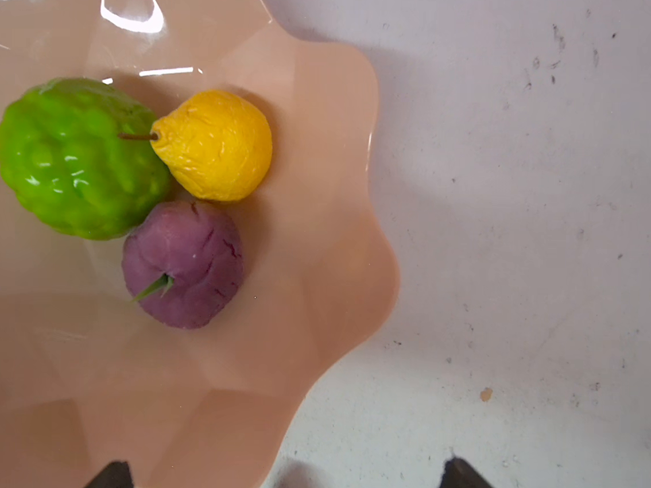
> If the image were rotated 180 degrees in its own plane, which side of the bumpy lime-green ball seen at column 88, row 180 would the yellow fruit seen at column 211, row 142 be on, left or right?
Left
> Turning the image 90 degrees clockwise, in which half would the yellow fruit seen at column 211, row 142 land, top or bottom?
Top
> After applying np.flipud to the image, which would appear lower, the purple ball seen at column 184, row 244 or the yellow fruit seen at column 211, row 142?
The yellow fruit
